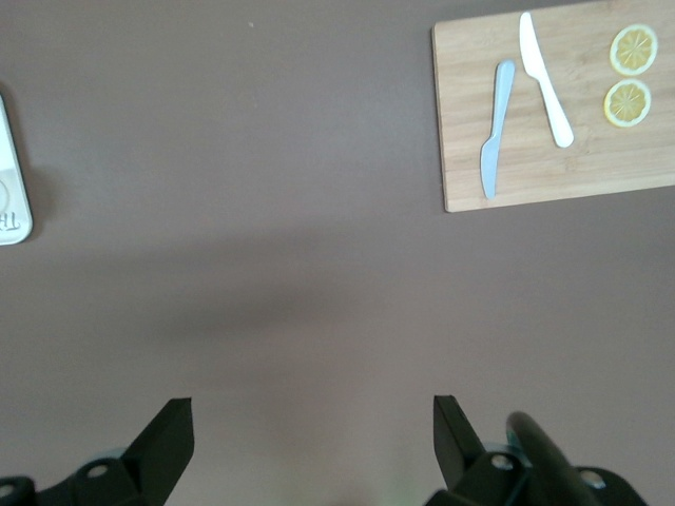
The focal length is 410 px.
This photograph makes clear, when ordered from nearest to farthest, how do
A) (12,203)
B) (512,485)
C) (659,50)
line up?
(512,485) → (659,50) → (12,203)

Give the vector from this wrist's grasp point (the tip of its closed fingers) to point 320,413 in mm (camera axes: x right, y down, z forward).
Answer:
(-19, 183, 457)

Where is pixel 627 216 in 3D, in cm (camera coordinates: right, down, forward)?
(40.0, -5.3, 56.3)

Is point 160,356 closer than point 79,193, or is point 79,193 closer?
point 79,193

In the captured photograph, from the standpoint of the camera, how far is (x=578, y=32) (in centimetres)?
50.9

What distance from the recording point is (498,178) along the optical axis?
542 mm

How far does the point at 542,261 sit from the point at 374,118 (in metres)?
0.309

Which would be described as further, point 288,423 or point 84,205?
point 288,423

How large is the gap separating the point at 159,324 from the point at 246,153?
278 mm

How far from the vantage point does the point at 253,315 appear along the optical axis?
59.0 centimetres

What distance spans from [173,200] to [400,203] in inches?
12.24

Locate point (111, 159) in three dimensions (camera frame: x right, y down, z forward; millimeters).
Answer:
(-309, -128, 547)

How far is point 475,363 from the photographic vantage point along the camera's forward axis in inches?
23.81

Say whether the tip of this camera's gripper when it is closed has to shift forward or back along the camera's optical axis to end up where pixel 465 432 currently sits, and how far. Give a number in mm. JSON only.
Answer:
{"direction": "back", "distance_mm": 45}

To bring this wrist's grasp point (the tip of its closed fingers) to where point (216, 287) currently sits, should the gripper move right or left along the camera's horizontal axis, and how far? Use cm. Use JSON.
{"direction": "left", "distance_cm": 16.5}

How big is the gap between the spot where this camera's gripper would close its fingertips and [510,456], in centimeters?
8.1

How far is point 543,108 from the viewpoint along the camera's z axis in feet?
1.723

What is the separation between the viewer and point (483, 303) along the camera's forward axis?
1.926 ft

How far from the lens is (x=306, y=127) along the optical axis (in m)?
0.540

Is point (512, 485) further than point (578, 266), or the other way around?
point (578, 266)

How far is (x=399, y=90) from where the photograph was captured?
531 millimetres

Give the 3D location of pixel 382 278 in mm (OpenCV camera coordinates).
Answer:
(60, 34, 580)

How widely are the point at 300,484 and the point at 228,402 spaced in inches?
7.07

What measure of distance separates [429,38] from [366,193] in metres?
0.213

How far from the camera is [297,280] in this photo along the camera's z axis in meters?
0.580

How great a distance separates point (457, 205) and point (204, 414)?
0.486 m

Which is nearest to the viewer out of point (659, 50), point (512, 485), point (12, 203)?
point (512, 485)
